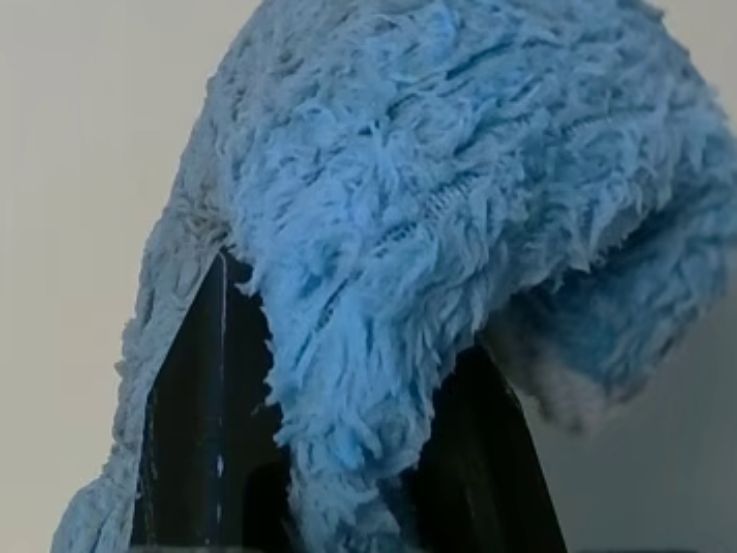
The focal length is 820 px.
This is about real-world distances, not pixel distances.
The point at column 502, row 25 and the point at column 340, row 222 sit about 2.9 centimetres from each other.
As the crow flies, the point at column 555, row 243 to the point at column 553, row 63 is 2.0 centimetres.
In the real scene, the point at column 686, row 373 and the point at column 477, row 274 are separated by 14.3 centimetres, point to point.
